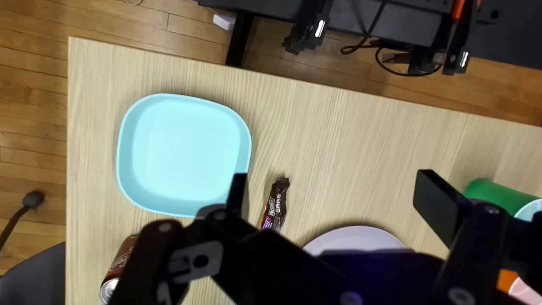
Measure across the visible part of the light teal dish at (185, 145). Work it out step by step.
Actual size ≈ 18.8 cm
Edges: (117, 145), (248, 167)
Apparent size = √((248 − 117)² + (167 − 145)²) = 133 px
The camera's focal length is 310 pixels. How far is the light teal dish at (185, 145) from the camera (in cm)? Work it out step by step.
Depth = focal length × actual size / apparent size = 310 × 18.8 / 133 = 43.8 cm
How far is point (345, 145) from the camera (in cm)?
51.9
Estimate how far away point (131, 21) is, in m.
1.076
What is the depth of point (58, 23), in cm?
103.9
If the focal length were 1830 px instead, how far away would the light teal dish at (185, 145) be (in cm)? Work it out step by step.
Depth = focal length × actual size / apparent size = 1830 × 18.8 / 133 = 258.7 cm
